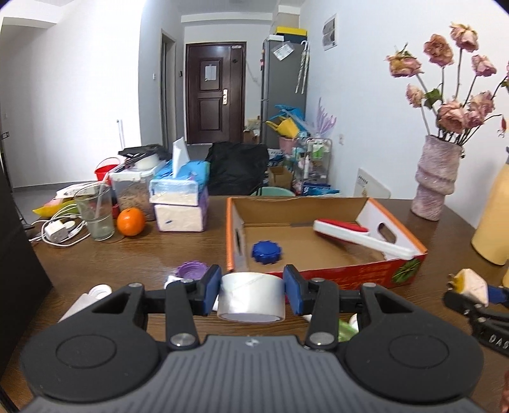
Q: Suppose a person claims the white tape roll is closer to the lens than the blue cap @ (266, 252). Is that person right or wrong?
A: right
Q: Sorting items by how far they are from the camera, farthest first, does the blue cap @ (266, 252) come after the white tape roll?
A: no
